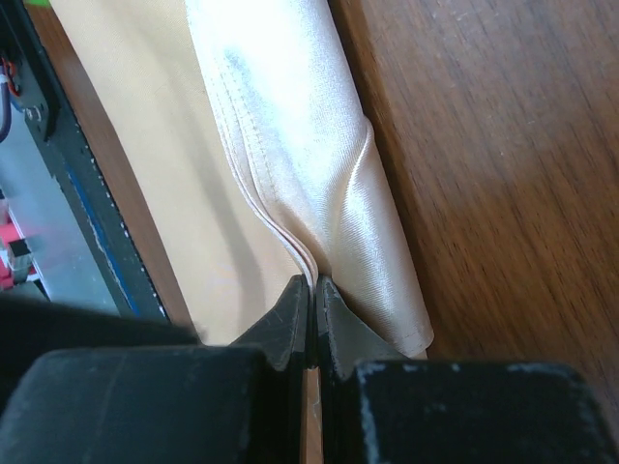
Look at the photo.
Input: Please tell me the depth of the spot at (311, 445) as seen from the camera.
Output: 210 mm
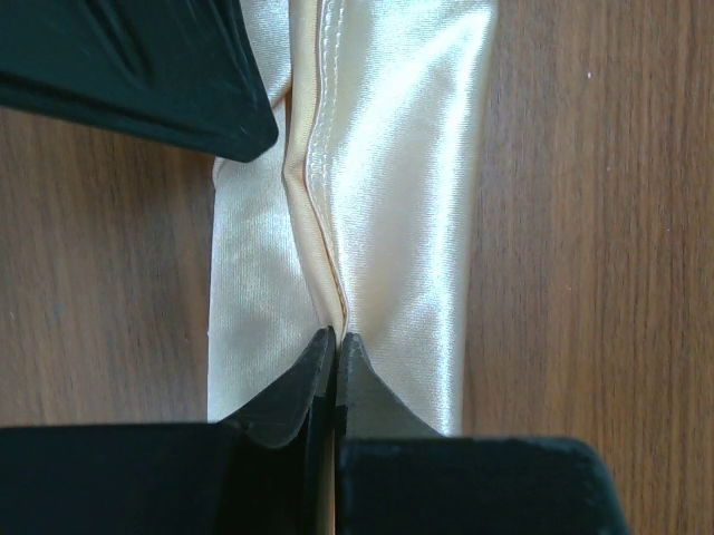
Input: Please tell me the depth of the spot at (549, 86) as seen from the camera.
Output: 158 mm
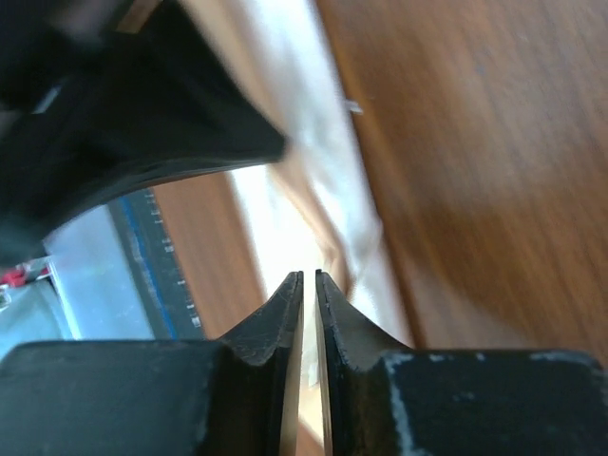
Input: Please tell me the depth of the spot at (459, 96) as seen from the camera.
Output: 131 mm
